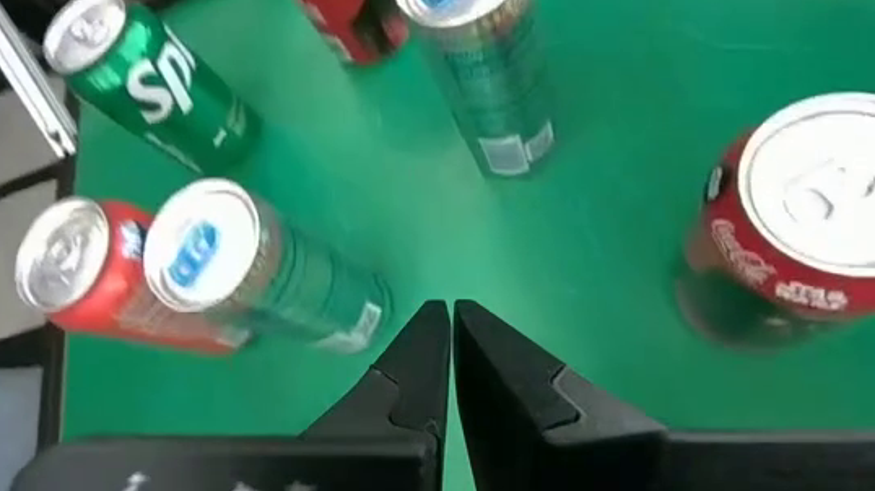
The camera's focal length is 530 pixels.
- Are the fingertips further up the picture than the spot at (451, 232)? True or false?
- false
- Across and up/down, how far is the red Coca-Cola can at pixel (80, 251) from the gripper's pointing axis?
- left: 15.9 cm and down: 3.4 cm
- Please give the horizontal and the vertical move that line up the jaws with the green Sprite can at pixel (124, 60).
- left: 16.6 cm and up: 4.5 cm
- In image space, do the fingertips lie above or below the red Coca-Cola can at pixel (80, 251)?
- below
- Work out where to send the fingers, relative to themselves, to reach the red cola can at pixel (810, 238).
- right: 9.9 cm, up: 0.5 cm and forward: 3.8 cm
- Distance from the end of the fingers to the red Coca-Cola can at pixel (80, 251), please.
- approximately 20.4 cm
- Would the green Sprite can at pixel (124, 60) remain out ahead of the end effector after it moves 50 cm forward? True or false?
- false
